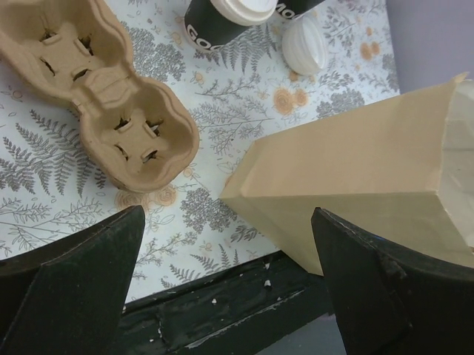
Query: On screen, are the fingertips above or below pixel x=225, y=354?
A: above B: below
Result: A: above
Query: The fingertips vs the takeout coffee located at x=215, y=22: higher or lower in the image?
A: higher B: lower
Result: B: lower
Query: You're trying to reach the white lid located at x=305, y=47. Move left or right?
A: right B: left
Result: A: right
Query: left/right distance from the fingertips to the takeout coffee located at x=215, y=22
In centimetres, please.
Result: Left: 1.9 centimeters.
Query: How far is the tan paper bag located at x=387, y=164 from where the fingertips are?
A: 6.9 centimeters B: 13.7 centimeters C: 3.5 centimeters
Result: B: 13.7 centimeters
